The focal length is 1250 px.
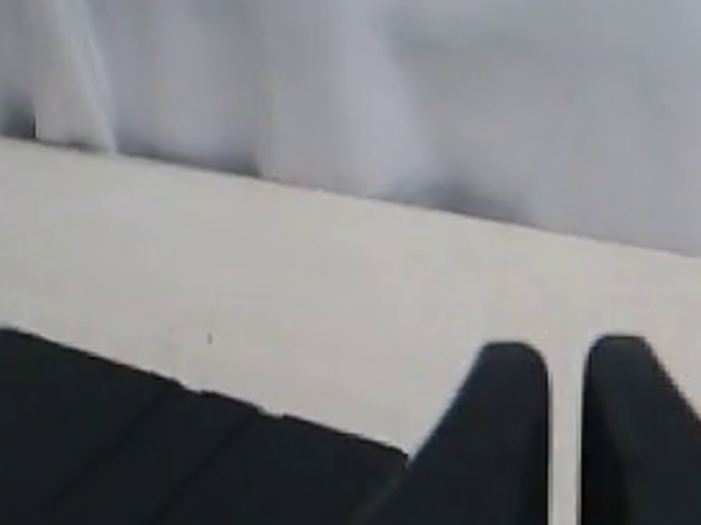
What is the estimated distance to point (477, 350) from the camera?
643 mm

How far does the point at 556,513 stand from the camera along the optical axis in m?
0.11

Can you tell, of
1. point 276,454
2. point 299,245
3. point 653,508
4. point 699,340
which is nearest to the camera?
point 653,508

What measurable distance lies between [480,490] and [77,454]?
43.6 centimetres

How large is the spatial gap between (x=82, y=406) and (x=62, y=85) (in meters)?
0.35

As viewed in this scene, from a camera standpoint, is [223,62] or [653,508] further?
[223,62]

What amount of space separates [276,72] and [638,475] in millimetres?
689

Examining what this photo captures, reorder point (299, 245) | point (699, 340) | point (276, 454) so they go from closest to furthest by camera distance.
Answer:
point (276, 454), point (699, 340), point (299, 245)

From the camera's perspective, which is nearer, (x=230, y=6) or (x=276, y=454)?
(x=276, y=454)

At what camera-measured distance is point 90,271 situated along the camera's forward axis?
2.389 ft

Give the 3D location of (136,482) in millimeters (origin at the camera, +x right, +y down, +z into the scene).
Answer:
(-77, 80, 492)

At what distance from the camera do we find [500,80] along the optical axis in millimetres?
697

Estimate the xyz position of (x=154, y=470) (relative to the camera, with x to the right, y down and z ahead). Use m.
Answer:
(-0.072, 0.076, 0.496)

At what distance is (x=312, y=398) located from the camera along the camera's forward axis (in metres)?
0.62

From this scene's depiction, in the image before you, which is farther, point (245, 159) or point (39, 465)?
point (245, 159)

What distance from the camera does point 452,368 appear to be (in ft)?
2.08

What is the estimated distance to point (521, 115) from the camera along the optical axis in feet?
2.31

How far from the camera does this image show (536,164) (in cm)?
71.8

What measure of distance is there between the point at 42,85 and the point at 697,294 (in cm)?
43.5

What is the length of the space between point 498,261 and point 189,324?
6.71 inches

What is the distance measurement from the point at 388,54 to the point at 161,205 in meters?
0.17

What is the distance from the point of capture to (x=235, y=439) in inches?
20.00

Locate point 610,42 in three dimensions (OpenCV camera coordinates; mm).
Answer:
(138, -117, 655)
